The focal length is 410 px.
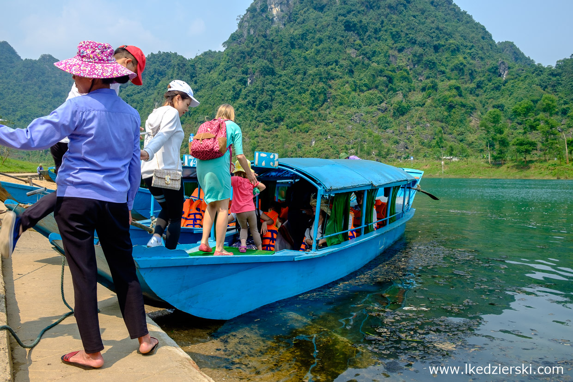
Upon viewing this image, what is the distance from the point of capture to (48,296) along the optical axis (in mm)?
3969

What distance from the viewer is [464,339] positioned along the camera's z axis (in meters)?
4.57

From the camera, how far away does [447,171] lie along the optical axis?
4866 centimetres

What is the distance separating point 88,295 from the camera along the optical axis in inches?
95.5

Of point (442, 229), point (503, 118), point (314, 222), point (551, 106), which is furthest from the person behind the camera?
point (503, 118)

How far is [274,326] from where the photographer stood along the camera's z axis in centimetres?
463

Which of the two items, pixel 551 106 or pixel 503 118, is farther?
pixel 503 118

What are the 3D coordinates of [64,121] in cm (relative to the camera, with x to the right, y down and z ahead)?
(-123, -38, 227)

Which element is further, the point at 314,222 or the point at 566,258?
the point at 566,258

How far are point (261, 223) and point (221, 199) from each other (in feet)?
7.31

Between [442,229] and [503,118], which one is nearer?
[442,229]

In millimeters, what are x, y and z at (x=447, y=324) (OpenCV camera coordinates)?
(1964, 1623, 4984)

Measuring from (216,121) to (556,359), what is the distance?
14.1ft

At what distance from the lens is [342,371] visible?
3.77 m

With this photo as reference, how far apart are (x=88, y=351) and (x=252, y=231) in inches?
117

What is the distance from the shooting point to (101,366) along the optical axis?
251 cm

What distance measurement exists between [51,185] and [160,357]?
742 inches

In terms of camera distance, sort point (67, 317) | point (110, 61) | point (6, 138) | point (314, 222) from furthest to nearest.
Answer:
point (314, 222) > point (67, 317) > point (110, 61) > point (6, 138)

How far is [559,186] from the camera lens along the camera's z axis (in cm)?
3039

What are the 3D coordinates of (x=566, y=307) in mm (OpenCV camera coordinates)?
(3877, 1614, 5664)

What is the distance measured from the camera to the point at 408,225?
12.9m

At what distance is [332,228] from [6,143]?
464 centimetres

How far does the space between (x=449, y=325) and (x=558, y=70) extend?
88444 mm
